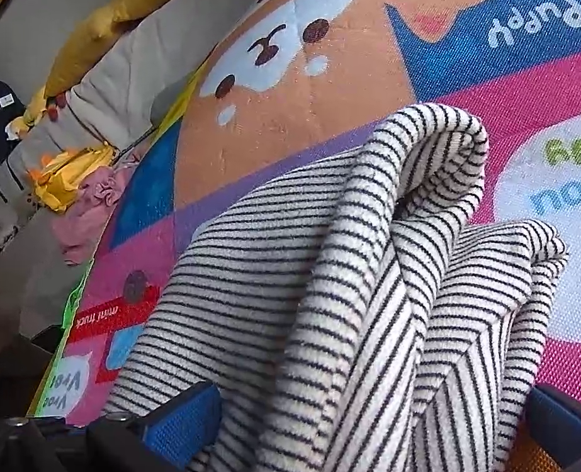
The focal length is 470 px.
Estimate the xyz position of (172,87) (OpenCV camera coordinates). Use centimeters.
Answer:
(-26.4, -32.3, 96.6)

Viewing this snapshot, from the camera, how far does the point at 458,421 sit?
10.5cm

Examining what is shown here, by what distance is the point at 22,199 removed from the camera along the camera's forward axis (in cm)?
180.9

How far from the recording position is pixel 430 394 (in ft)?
0.36

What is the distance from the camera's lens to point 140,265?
0.37 m

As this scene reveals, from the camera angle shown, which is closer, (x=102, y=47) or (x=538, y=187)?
(x=538, y=187)

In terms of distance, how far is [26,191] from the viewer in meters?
1.78

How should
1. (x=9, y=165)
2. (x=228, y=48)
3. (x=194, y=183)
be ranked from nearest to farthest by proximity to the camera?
(x=194, y=183)
(x=228, y=48)
(x=9, y=165)

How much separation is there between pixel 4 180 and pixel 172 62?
120.2cm

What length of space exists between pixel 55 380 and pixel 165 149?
0.22m

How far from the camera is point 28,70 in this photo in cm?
165.9

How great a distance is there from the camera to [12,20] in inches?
59.41

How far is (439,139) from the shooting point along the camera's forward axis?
121 millimetres

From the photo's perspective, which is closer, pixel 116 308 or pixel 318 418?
pixel 318 418

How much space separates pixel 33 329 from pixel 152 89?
28.34 inches

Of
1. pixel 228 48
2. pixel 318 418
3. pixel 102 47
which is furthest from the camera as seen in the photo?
pixel 102 47

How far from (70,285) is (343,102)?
0.78m

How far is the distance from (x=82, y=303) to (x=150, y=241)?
10.1 cm

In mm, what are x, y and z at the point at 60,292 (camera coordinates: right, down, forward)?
(-497, 108, 916)

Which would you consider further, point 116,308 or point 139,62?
point 139,62

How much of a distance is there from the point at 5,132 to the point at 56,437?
6.918ft

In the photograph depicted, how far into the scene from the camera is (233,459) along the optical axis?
0.12m

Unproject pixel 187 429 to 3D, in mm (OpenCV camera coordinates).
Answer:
(-29, 50, 116)
